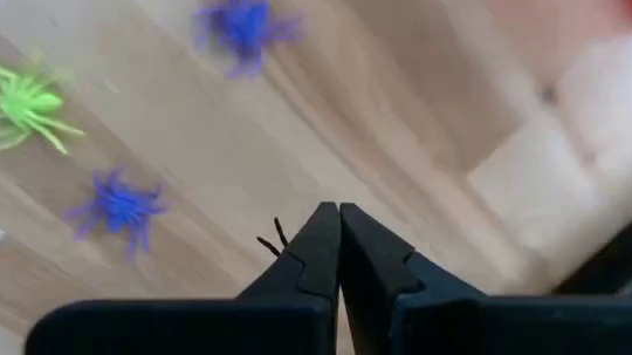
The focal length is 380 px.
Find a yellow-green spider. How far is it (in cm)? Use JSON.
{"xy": [21, 102], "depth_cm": 11.7}
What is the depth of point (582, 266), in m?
0.192
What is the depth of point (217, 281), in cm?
15.3
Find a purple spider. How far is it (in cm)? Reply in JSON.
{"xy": [237, 19], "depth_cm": 12.4}
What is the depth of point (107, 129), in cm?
12.6
